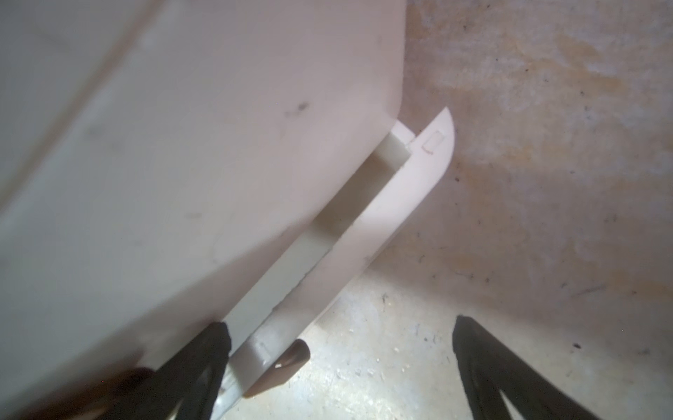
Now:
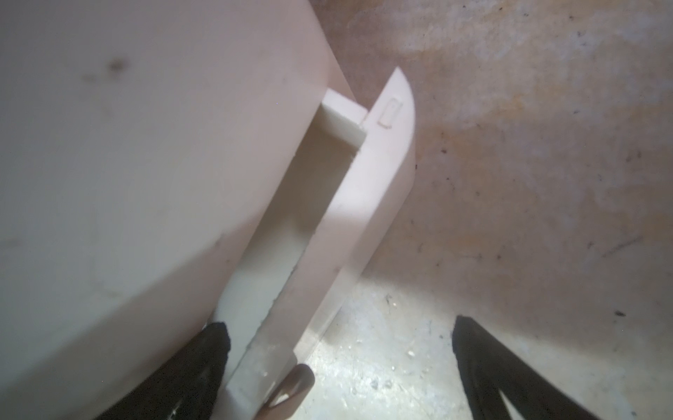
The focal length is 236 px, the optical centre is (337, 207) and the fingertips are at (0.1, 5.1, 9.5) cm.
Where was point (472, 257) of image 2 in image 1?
[464, 275]
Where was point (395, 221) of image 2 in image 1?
[403, 231]
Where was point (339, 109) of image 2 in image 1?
[394, 132]
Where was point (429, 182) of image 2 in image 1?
[439, 203]
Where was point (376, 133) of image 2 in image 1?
[419, 155]
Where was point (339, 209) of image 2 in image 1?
[376, 211]
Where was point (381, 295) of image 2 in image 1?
[379, 293]
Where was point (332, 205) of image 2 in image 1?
[369, 207]
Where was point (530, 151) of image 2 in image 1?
[529, 196]
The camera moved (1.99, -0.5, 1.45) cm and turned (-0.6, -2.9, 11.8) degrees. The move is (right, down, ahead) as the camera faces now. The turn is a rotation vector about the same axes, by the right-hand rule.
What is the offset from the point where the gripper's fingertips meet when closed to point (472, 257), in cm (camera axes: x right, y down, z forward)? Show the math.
Match in image 1: (464, 275)
Lens distortion: small
With the camera's turn undone = (464, 275) rotated by (0.6, 2.9, -11.8) degrees = (491, 245)
Shift in x = 491 - 472 = 19 px
Pixels from centre = 491 - 337 = 154 px
Depth = (focal length · move right - pixels from centre · move ahead) / shift = (236 · 1.99 - 154 · 1.45) / 19 = (469.64 - 223.3) / 19 = 246.34 / 19 = 13.0 cm
Right of the camera ≈ 7.4 cm
Down from the camera ≈ 2.6 cm
From the fingertips = (right, down, depth) - fingertips = (7.4, 2.6, 13.0) - (0.1, 5.1, 9.5) = (7.3, -2.5, 3.5) cm
Would closing now pinch that exact spot? no
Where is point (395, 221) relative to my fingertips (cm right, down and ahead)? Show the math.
Match in image 1: (403, 231)
Lens distortion: small
With the camera's turn undone = (403, 231) rotated by (0.6, 2.9, -11.8) degrees = (419, 213)
Shift in x = 419 - 395 = 24 px
Pixels from centre = 419 - 337 = 82 px
Depth = (focal length · move right - pixels from centre · move ahead) / shift = (236 · 1.99 - 82 · 1.45) / 24 = (469.64 - 118.9) / 24 = 350.74 / 24 = 14.6 cm
Right of the camera = (x - centre x) · depth / focal length = (395 - 337) · 14.6 / 236 = 3.6 cm
Down from the camera = (y - centre y) · depth / focal length = (221 - 207) · 14.6 / 236 = 0.9 cm
From the fingertips = (right, down, depth) - fingertips = (3.6, 0.9, 14.6) - (0.1, 5.1, 9.5) = (3.5, -4.2, 5.1) cm
Would closing now pinch that exact spot? no
